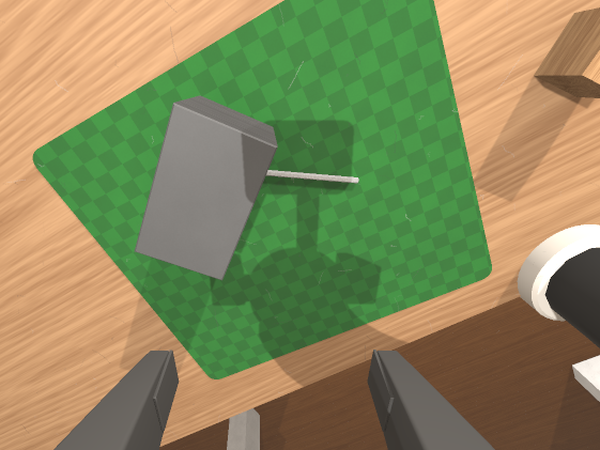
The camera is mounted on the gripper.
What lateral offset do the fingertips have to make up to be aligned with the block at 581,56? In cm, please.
18.6 cm right
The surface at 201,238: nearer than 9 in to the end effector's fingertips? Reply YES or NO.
YES
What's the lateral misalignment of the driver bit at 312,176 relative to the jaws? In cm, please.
3.1 cm right
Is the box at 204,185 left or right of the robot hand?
Left
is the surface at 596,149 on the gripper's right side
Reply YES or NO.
YES
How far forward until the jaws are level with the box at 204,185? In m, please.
Approx. 0.084 m
